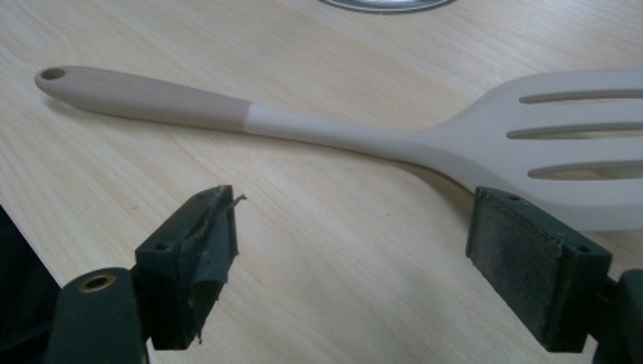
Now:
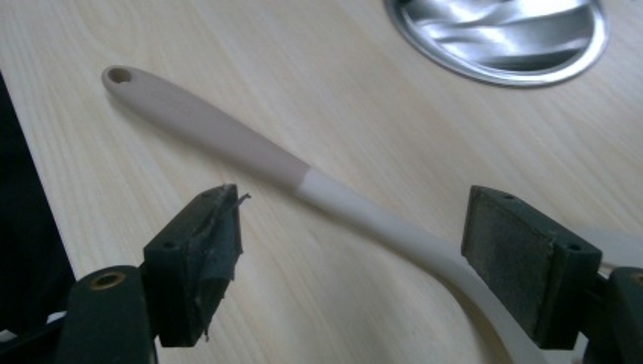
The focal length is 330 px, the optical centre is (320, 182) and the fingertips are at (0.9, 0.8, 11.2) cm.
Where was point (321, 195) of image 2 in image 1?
[267, 121]
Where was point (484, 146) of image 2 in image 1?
[409, 59]
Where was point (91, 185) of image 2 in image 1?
[45, 179]
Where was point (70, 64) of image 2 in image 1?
[2, 86]
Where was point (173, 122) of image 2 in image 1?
[113, 99]
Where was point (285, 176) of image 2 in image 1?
[229, 114]
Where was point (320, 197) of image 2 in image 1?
[267, 124]
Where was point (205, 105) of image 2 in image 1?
[141, 78]
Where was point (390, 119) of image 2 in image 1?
[318, 57]
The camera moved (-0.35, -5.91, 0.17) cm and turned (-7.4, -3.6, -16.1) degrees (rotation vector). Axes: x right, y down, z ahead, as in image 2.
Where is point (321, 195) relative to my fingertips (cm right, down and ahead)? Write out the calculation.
Same point in image 1: (267, 121)
Lens distortion: small
With the camera's turn undone = (267, 121) rotated by (7.4, 3.6, 16.1) degrees = (312, 67)
Disparity in y = 67 - 195 = -128 px
Pixels from centre = 67 - 182 = -115 px
Depth = (focal length * move down - pixels from centre * move ahead) / disparity = (330 * (-5.91) - (-115) * 0.17) / (-128) = (-1950.3 - (-19.55)) / (-128) = -1930.75 / (-128) = 15.1 cm
Right of the camera = (x - centre x) * depth / focal length = (321 - 320) * 15.1 / 330 = 0.0 cm
Down from the camera = (y - centre y) * depth / focal length = (195 - 182) * 15.1 / 330 = 0.6 cm
From the fingertips = (right, down, depth) - fingertips = (0.0, 0.6, 15.1) - (0.9, 0.8, 11.2) = (-0.9, -0.2, 3.9) cm
Between the fingers? no
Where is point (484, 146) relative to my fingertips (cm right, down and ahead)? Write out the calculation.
Same point in image 1: (409, 59)
Lens distortion: small
With the camera's turn undone = (409, 59) rotated by (7.4, 3.6, 16.1) degrees = (477, 40)
Disparity in y = 40 - 146 = -106 px
Pixels from centre = 40 - 182 = -142 px
Depth = (focal length * move down - pixels from centre * move ahead) / disparity = (330 * (-5.91) - (-142) * 0.17) / (-106) = (-1950.3 - (-24.14)) / (-106) = -1926.16 / (-106) = 18.2 cm
Right of the camera = (x - centre x) * depth / focal length = (484 - 320) * 18.2 / 330 = 9.0 cm
Down from the camera = (y - centre y) * depth / focal length = (146 - 182) * 18.2 / 330 = -2.0 cm
From the fingertips = (right, down, depth) - fingertips = (9.0, -2.0, 18.2) - (0.9, 0.8, 11.2) = (8.1, -2.8, 7.0) cm
Between the fingers? no
